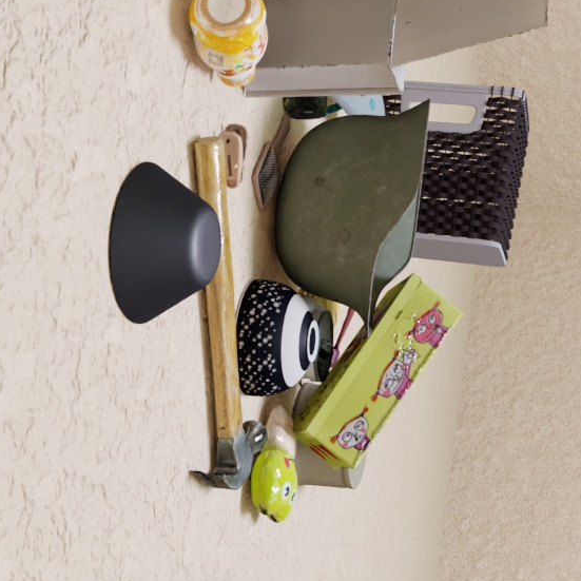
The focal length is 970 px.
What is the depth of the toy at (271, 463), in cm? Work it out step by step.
Edge pixels: (275, 404), (275, 523)
Physical size across the line of sight ≈ 12.8 cm
Size in the image = 523 - 404 = 119 px
Depth = focal length · physical size / size in the image = 970 · 12.8 / 119 = 104.3 cm
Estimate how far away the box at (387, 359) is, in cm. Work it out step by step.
Edge pixels: (435, 291), (318, 456)
Physical size across the line of sight ≈ 23.3 cm
Size in the image = √((435 - 318)² + (456 - 291)²) = 202 px
Depth = focal length · physical size / size in the image = 970 · 23.3 / 202 = 111.9 cm
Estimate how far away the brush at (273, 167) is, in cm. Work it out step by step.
Edge pixels: (285, 114), (265, 210)
Physical size across the line of sight ≈ 10.6 cm
Size in the image = √((285 - 265)² + (210 - 114)²) = 98 px
Depth = focal length · physical size / size in the image = 970 · 10.6 / 98 = 104.9 cm
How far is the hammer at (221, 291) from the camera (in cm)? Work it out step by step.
Edge pixels: (227, 131), (230, 488)
Physical size across the line of sight ≈ 32.2 cm
Size in the image = √((230 - 227)² + (488 - 131)²) = 357 px
Depth = focal length · physical size / size in the image = 970 · 32.2 / 357 = 87.5 cm
